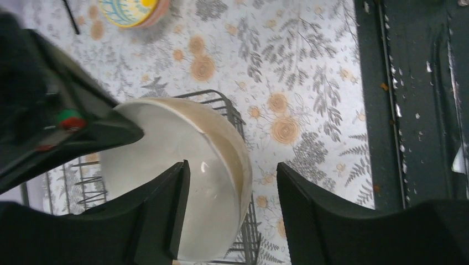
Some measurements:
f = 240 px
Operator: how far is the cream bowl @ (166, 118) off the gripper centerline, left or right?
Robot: 0.050 m to the left
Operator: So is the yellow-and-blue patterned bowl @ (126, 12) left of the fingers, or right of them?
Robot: left
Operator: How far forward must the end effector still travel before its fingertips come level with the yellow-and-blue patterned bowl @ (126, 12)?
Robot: roughly 0.335 m
